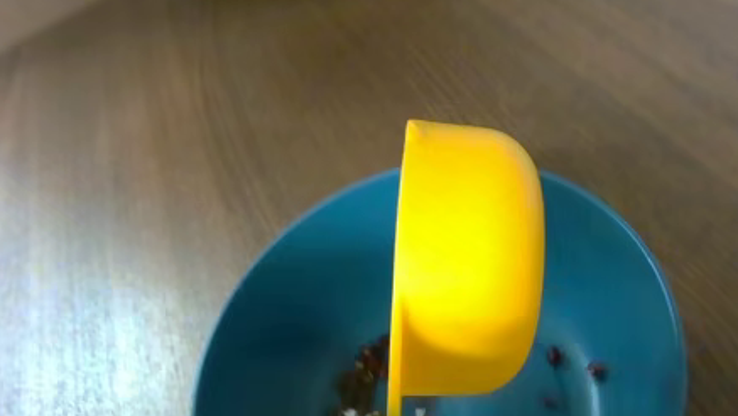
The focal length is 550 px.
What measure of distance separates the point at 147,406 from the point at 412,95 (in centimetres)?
29.1

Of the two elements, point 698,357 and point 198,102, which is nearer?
point 698,357

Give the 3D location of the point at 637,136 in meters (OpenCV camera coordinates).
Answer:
(0.170, -0.046, 0.339)

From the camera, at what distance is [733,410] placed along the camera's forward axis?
22.3cm

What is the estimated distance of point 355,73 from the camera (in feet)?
1.610

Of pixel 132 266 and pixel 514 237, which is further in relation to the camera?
pixel 132 266

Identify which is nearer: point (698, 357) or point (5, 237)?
point (698, 357)

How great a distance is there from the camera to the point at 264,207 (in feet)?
1.367

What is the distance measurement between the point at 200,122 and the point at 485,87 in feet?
0.876

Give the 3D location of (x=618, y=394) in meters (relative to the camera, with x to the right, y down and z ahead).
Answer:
(0.091, 0.068, 0.190)

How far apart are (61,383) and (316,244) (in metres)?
0.241

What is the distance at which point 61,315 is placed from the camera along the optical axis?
1.362ft

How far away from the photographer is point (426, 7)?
0.521 metres

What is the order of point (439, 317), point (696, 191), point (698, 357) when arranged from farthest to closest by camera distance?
point (696, 191) → point (698, 357) → point (439, 317)

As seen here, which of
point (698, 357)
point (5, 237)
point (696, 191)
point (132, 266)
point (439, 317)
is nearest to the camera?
point (439, 317)

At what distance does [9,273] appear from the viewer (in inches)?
18.64

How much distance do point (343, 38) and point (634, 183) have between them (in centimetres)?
32.0

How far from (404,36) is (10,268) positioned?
39.3 centimetres

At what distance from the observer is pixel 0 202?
1.815 feet

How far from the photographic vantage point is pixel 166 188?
0.474 meters

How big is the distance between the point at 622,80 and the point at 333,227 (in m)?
0.249

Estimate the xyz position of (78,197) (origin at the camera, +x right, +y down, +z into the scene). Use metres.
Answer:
(-0.261, -0.009, 0.512)

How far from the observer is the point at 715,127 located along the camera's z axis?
1.058 ft
